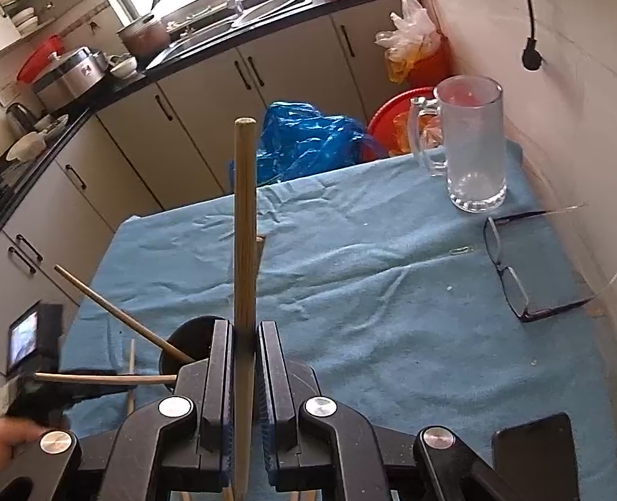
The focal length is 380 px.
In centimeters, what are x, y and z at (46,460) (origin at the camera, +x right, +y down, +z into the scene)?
(-4.7, 4.2, 5.2)

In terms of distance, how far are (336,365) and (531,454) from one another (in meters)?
0.216

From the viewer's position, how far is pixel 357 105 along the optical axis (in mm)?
1419

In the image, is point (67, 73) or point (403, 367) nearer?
point (403, 367)

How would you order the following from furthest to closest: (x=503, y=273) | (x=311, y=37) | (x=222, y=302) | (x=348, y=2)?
1. (x=311, y=37)
2. (x=348, y=2)
3. (x=222, y=302)
4. (x=503, y=273)

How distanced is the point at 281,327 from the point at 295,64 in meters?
1.160

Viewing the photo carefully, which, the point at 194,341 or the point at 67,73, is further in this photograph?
the point at 67,73

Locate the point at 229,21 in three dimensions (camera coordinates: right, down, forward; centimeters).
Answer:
(-31.4, -101.6, 145.0)

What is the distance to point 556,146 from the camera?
54.0 cm

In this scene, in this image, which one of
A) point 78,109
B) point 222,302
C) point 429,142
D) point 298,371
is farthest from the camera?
point 78,109

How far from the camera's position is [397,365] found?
14.06 inches

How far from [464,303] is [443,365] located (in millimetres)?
72

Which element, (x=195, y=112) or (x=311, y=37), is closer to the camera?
(x=311, y=37)

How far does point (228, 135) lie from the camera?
153.1 cm

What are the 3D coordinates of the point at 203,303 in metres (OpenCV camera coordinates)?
(-0.137, 0.071, 0.486)

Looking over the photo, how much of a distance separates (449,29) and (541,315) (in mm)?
934

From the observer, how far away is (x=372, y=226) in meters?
0.491

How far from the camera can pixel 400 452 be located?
0.243ft

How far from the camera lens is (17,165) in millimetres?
1204

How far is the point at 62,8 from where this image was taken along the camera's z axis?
55.61 inches

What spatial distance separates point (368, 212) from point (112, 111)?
4.580ft

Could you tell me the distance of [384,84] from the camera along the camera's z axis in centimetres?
134.4

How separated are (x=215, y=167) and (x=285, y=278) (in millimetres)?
1308
